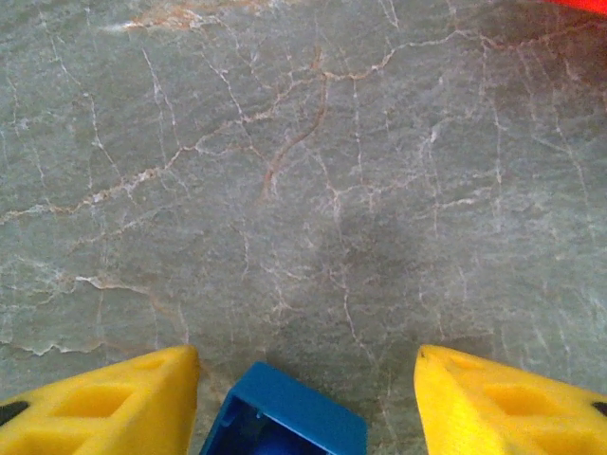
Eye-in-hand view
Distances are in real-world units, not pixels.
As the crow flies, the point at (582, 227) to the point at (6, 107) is 17.3 cm.
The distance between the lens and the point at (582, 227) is 9.2 cm.
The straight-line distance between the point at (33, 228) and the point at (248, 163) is 7.2 cm.
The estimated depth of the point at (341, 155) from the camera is 10.2 cm.
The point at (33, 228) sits 11.5 cm from the camera.
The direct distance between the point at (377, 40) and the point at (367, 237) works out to 5.5 cm.
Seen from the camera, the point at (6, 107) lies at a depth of 11.9 cm.
